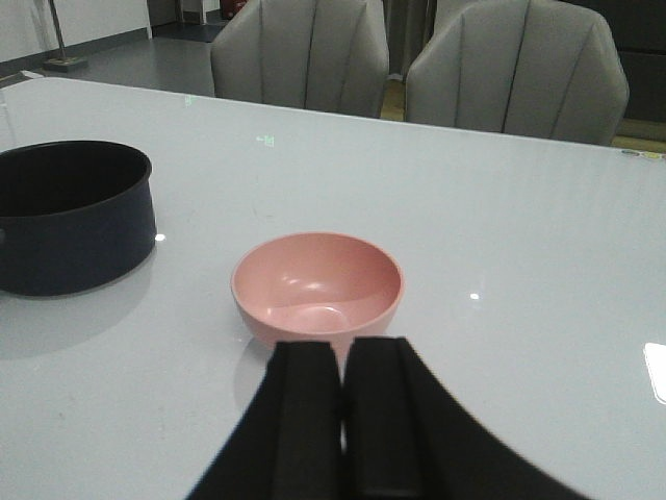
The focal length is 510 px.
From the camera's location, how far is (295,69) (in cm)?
139.4

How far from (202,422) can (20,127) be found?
0.698 m

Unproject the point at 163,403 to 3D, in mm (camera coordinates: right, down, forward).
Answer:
(-117, 116, 363)

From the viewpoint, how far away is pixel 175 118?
88.8 centimetres

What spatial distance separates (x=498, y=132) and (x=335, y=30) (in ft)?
1.609

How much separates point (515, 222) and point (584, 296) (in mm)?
142

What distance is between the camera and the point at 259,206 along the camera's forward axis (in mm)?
619

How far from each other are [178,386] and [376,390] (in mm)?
314

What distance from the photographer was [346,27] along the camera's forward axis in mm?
1310

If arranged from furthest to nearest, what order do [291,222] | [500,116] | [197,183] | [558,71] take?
[500,116]
[558,71]
[197,183]
[291,222]

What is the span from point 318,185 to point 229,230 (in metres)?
0.155

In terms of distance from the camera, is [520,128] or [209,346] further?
[520,128]

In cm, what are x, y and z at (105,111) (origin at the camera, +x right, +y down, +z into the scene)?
(-39.3, -22.1, 90.4)

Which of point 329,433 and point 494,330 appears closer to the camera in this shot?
point 329,433

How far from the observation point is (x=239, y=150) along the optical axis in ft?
2.529

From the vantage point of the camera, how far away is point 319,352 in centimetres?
10.9

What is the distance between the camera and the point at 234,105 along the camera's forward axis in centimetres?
96.2

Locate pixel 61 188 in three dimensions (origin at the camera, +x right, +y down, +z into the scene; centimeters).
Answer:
(-29.2, -5.5, 56.2)

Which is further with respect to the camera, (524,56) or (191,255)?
(524,56)

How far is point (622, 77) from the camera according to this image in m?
1.077

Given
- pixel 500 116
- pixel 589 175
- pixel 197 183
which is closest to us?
pixel 197 183

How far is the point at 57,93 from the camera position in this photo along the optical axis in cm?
98.6

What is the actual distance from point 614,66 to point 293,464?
4.068ft
